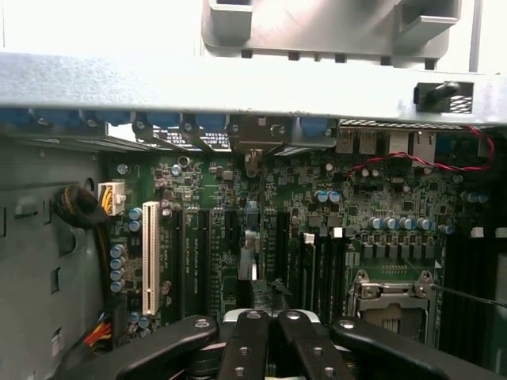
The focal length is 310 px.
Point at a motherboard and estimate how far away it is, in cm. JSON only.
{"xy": [345, 235], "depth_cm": 23.5}
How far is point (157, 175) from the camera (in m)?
0.243
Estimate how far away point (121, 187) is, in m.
0.235
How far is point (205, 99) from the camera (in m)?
0.094
